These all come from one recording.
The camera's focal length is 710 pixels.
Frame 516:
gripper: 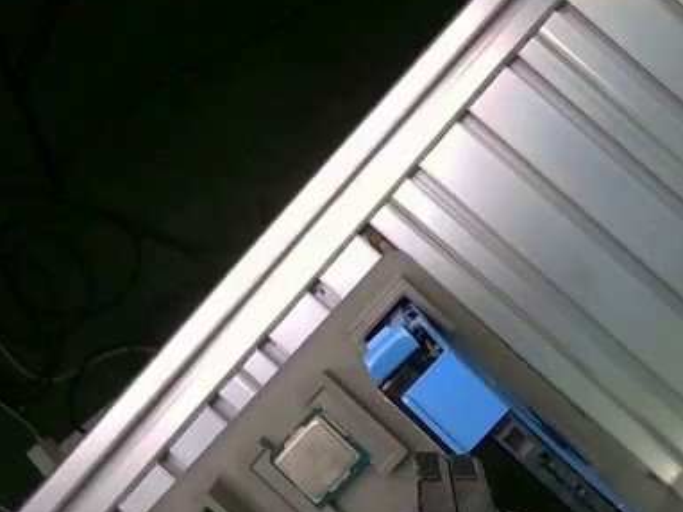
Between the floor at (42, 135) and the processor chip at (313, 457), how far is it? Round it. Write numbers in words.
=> One hundred six centimetres
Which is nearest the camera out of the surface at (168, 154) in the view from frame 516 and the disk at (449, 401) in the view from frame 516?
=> The disk at (449, 401) in the view from frame 516
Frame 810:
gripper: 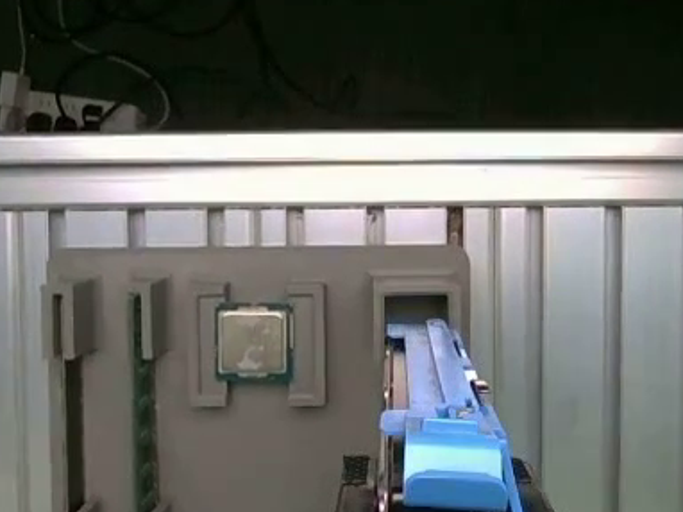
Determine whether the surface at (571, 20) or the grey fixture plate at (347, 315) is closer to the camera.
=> The grey fixture plate at (347, 315)
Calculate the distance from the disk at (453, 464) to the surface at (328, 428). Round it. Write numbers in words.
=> Twenty-three centimetres
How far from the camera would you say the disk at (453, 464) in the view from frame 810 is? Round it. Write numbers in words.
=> Thirteen centimetres
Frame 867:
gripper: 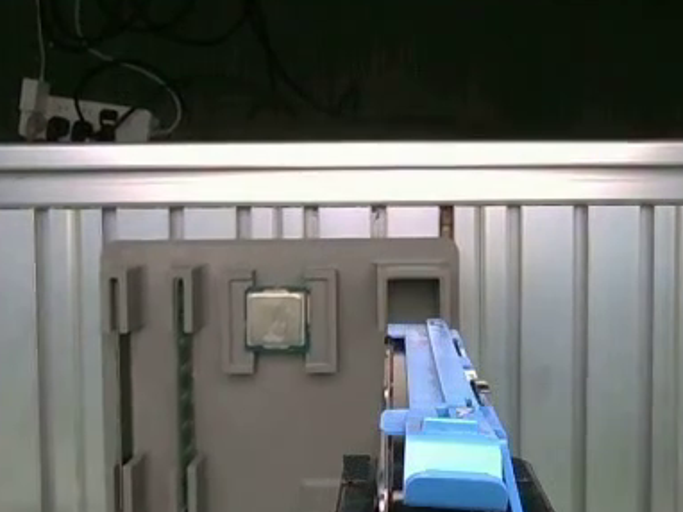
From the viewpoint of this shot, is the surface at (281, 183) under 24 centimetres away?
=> No
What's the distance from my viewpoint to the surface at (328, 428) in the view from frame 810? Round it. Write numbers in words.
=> Thirty-five centimetres
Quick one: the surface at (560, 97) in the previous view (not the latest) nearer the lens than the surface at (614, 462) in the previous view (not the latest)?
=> No
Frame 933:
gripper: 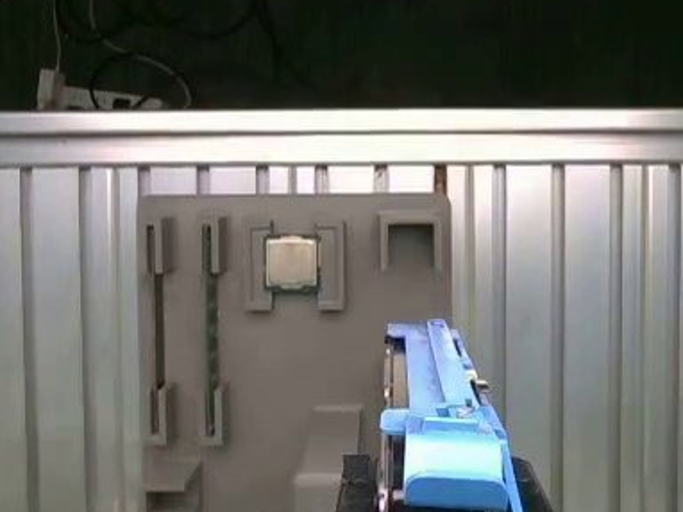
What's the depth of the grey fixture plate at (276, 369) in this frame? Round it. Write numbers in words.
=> Forty-eight centimetres
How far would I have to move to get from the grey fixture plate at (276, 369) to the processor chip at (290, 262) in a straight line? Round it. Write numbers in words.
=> Seven centimetres
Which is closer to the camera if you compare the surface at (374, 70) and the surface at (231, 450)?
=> The surface at (231, 450)
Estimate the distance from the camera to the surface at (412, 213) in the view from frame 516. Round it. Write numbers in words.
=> Thirty-seven centimetres
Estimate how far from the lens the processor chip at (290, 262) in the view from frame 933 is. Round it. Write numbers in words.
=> Forty-six centimetres
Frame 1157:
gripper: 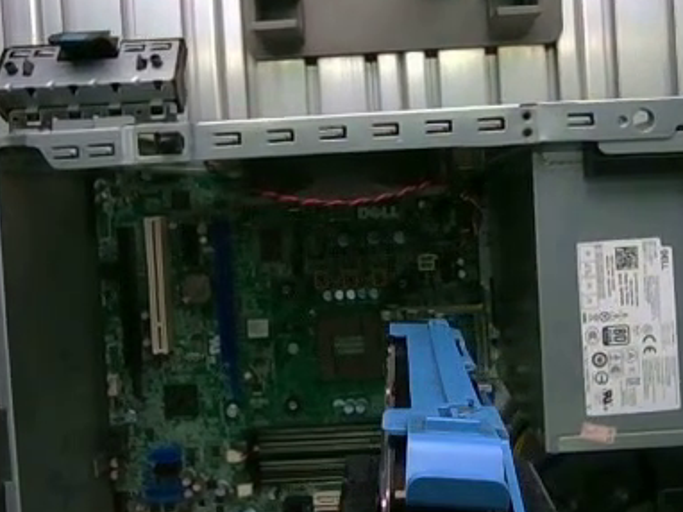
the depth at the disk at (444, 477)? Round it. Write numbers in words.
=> Twelve centimetres
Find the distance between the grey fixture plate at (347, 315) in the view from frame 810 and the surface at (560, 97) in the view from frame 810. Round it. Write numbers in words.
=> Ninety-four centimetres
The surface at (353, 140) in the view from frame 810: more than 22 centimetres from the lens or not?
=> Yes
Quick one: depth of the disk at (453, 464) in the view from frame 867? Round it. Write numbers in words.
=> Thirteen centimetres
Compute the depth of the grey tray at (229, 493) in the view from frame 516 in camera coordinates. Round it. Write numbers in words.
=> Thirty-seven centimetres
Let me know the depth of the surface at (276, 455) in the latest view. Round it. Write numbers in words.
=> Forty-six centimetres
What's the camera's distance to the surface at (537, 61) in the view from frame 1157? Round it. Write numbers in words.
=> Forty-five centimetres
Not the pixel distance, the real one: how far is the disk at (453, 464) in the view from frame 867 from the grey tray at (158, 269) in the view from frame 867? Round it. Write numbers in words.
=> Thirty-one centimetres
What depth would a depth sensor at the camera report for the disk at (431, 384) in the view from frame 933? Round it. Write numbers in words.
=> Eighteen centimetres
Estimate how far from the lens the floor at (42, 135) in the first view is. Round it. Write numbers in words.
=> One hundred twenty-four centimetres
